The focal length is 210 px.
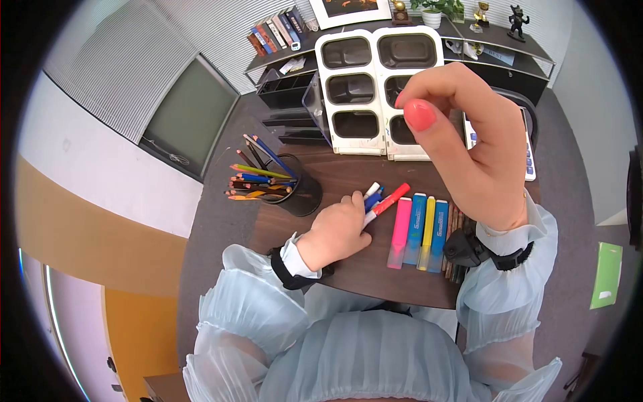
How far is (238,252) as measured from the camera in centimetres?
31.9

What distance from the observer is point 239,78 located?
1.700 m

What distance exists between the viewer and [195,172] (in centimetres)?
156.9

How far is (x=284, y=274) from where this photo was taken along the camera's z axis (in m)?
0.264

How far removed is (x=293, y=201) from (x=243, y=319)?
0.230 metres

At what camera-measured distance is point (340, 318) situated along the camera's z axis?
12.12 inches

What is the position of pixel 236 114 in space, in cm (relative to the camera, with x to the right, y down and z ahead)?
(-92.6, -82.4, 176.0)

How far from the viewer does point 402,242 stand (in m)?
0.313

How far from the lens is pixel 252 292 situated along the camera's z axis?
0.802ft

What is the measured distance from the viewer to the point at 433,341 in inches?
8.45

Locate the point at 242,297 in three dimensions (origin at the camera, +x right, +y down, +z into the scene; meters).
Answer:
(-0.119, 0.135, 0.237)

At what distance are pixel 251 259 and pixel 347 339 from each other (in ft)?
0.619

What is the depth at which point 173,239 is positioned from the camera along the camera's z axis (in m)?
1.328

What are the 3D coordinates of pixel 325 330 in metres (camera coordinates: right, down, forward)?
(-0.007, 0.206, 0.273)
